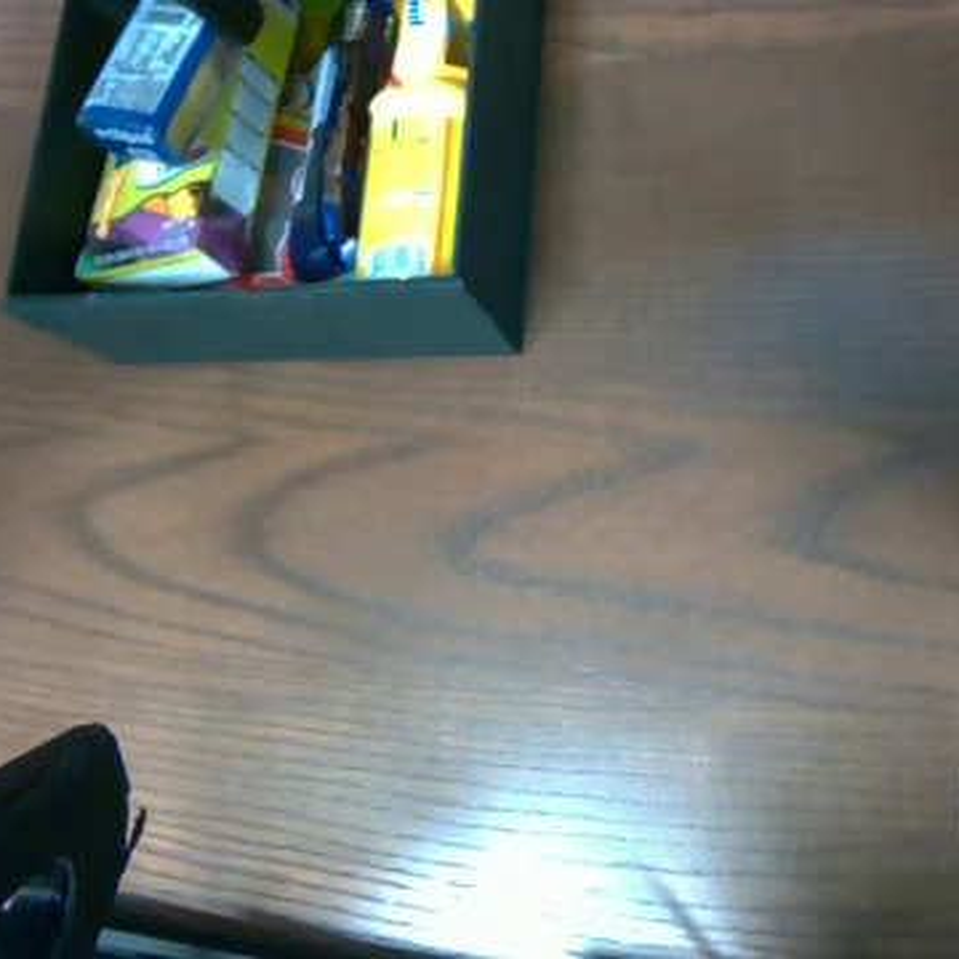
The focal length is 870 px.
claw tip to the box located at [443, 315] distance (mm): 264
